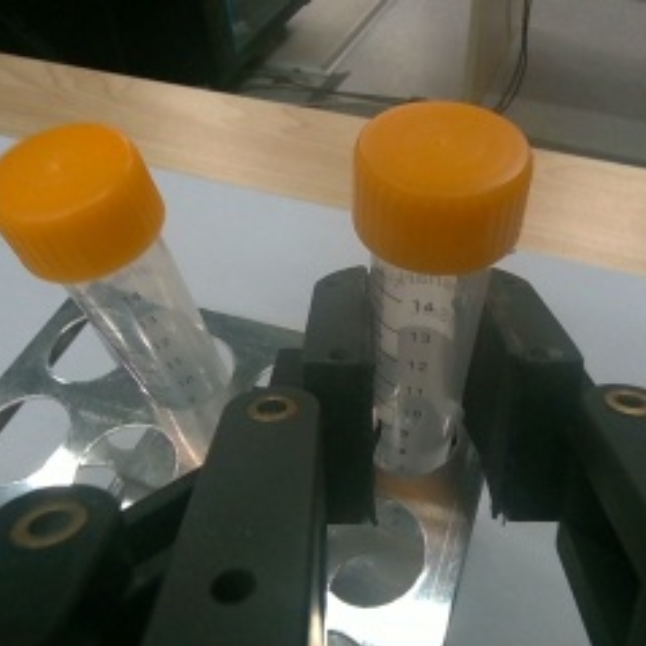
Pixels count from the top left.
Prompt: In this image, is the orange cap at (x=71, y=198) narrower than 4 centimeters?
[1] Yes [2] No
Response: 1

